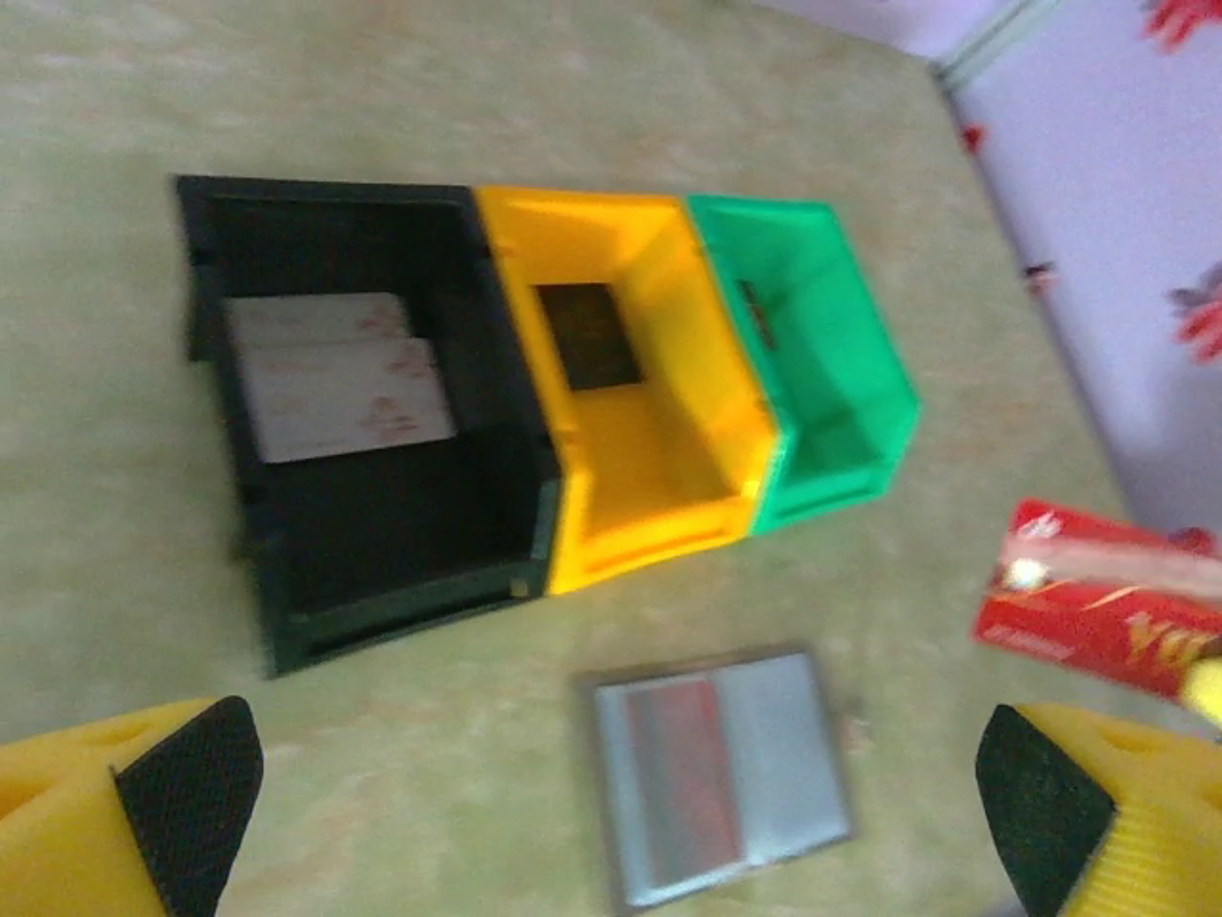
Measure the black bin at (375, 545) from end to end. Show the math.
True span ~ 18.1 cm
Edges: (315, 184), (430, 624)
Span in the image = sqrt((430 - 315)**2 + (624 - 184)**2) = 455 px
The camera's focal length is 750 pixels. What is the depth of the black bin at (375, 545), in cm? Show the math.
Distance = focal length * true span / span in the image = 750 * 18.1 / 455 = 29.8 cm
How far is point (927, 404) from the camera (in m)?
0.58
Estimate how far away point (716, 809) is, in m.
0.36
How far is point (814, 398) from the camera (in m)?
0.49
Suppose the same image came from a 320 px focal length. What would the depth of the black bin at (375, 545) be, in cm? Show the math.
Distance = focal length * true span / span in the image = 320 * 18.1 / 455 = 12.7 cm
